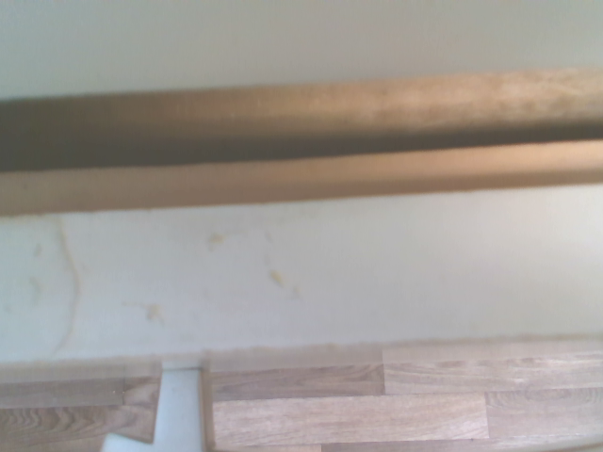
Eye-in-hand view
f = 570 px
How far does the camera sit from the point at (x=273, y=373) (meters)? Leave out the unit. 0.848
distance from the point at (x=258, y=373) to the point at (x=7, y=418) (meters)? Leave out the unit. 0.370
please estimate depth for the point at (x=258, y=373)
[meters] Leave out the unit. 0.848
Report the depth value at the point at (x=550, y=402). [meters] Leave out the unit. 0.829
Along the viewing direction, how far away is the point at (x=479, y=429) (meters)? Leave out the unit. 0.822
What is the direct line distance between the point at (x=273, y=373) and the point at (x=358, y=419) (meters)? Leave out the unit. 0.139
For this image, determine the depth of the point at (x=358, y=419). [meters] Leave out the unit. 0.828
